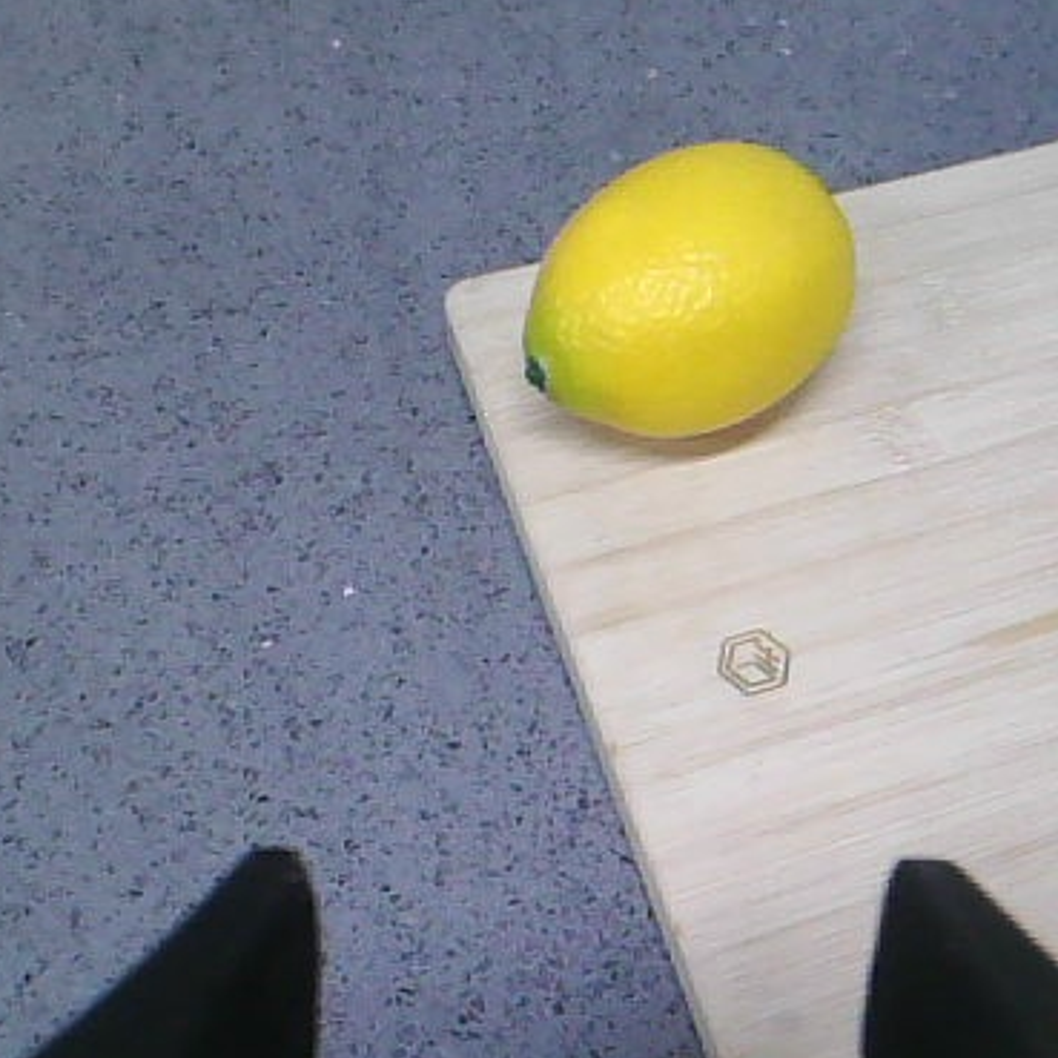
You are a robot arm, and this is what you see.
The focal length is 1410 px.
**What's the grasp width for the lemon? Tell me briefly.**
To fit around the lemon, the fingers should spread 79 mm.

